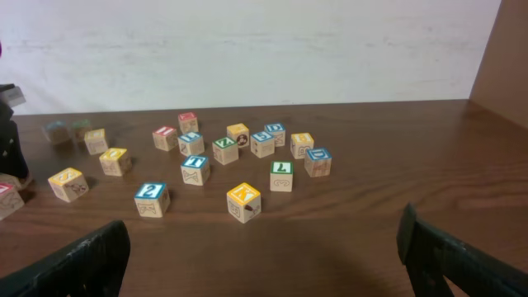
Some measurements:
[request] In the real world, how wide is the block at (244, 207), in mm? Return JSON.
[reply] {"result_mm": 43}
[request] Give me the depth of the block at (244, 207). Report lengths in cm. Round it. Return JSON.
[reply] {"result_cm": 30}
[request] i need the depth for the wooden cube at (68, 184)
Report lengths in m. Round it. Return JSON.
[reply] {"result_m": 0.34}
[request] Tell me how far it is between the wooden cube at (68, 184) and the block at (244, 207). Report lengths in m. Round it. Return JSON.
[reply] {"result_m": 0.23}
